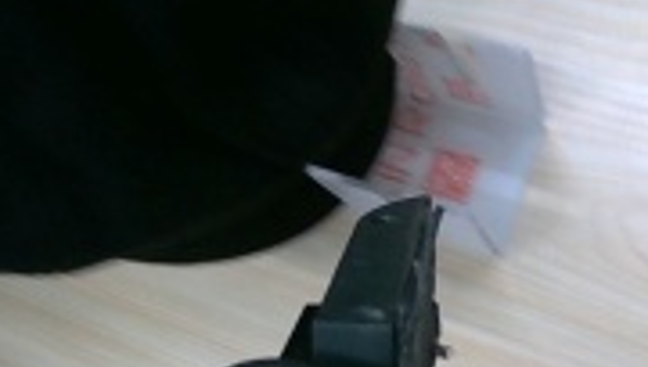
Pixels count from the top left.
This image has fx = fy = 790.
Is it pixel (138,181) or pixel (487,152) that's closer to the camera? That would be pixel (138,181).
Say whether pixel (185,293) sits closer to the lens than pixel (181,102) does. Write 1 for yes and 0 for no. 0
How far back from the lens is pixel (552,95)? Roughly 33.9 cm from the viewpoint.
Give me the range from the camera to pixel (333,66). 23.3 cm or so.
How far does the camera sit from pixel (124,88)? Roughly 20.0 cm from the viewpoint.
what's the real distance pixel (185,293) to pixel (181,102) I get 18.2 cm.
